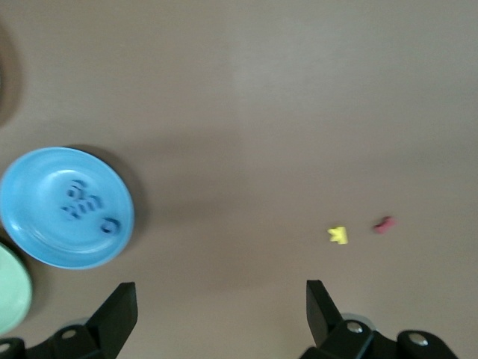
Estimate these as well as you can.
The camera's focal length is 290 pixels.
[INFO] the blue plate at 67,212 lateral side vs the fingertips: left
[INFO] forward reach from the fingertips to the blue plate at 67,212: 29 centimeters
